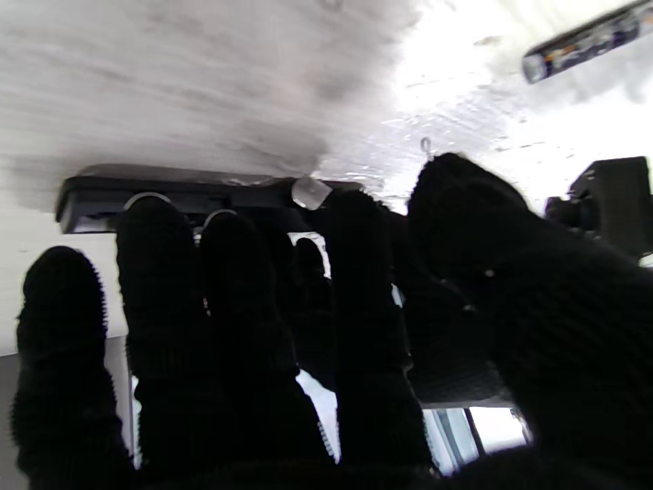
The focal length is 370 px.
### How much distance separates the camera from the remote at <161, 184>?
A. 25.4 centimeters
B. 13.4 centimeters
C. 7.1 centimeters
B.

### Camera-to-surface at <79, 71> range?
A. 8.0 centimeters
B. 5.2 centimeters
A.

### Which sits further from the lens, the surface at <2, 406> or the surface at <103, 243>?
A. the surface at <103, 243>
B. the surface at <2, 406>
B.

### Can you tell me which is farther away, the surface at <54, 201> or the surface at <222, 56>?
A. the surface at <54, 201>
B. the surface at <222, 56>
A.

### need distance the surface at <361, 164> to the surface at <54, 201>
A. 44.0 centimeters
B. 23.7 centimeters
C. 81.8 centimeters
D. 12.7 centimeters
D.

